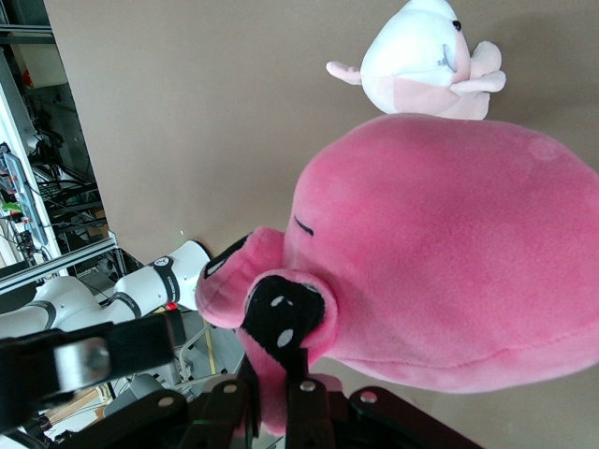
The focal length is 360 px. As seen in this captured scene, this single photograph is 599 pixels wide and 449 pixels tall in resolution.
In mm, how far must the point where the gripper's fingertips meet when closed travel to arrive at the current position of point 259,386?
38

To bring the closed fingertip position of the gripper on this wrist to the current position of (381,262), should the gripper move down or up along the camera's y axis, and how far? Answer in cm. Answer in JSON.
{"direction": "up", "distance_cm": 4.2}

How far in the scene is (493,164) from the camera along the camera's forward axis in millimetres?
177

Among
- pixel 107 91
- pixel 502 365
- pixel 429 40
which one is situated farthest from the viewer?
pixel 107 91

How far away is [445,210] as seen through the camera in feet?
0.570

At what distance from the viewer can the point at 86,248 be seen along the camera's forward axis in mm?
1455

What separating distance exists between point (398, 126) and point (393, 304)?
10.0 centimetres

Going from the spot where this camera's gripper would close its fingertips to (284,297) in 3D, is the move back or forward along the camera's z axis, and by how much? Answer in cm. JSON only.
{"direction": "back", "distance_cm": 2.1}

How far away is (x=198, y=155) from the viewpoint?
887 mm

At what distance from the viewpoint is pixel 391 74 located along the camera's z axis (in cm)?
33.4

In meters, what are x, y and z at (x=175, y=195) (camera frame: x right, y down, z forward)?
(-0.362, -0.089, 1.035)

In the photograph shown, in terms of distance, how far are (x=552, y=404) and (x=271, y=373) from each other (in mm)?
597

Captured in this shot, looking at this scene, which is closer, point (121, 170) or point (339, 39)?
point (339, 39)

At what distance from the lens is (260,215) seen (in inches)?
32.07

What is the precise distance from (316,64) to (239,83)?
19.6 cm

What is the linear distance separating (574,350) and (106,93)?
1.259 meters

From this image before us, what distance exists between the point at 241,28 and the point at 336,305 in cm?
64.7

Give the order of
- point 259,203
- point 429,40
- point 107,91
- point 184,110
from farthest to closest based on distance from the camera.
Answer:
point 107,91 > point 184,110 > point 259,203 > point 429,40

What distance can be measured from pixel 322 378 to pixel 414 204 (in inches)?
3.68

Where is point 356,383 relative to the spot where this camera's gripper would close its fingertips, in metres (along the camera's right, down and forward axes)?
(0.124, 0.267, 0.585)

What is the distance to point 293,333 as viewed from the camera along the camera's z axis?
13.5 centimetres

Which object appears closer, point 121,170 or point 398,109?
point 398,109

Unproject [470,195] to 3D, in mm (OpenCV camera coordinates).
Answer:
(81, -15, 174)

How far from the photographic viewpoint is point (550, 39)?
385 mm

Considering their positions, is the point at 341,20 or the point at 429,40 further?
the point at 341,20

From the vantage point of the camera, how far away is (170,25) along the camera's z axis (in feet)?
2.561

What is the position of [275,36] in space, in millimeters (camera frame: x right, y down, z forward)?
(-45, -323, 614)
